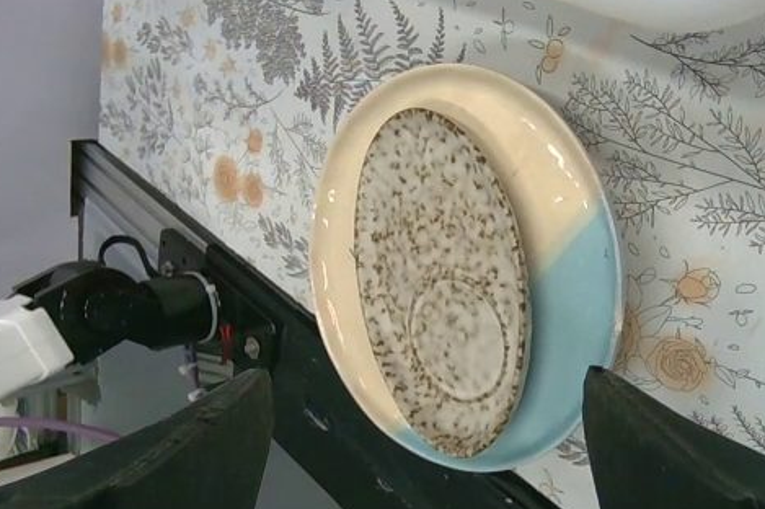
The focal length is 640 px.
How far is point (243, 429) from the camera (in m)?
0.126
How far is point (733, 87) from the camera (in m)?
0.270
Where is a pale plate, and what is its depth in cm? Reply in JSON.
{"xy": [535, 154], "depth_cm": 28.4}
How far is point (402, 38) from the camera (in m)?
0.388
